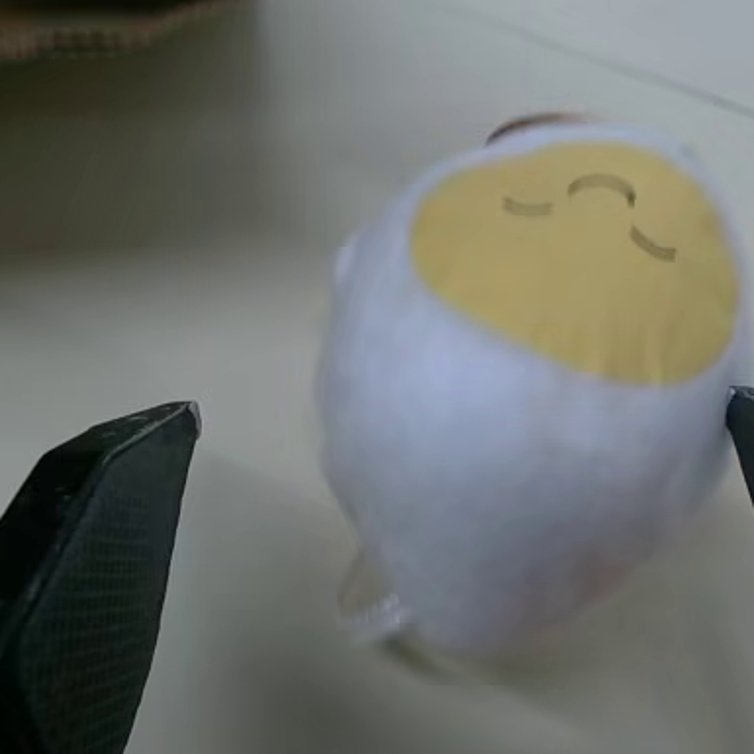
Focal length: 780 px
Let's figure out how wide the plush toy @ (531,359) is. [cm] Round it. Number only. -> 5
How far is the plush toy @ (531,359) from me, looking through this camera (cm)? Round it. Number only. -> 9
